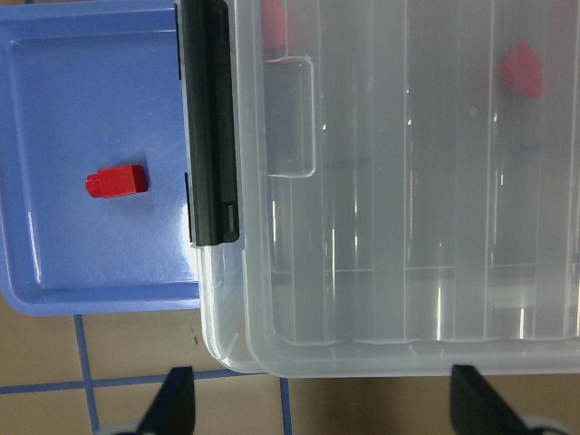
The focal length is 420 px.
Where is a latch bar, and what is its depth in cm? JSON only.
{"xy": [211, 127], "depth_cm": 30.6}
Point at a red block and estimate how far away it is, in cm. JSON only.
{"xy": [116, 181], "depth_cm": 45.2}
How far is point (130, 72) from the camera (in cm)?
46.3
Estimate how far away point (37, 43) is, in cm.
46.0
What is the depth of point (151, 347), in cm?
50.4
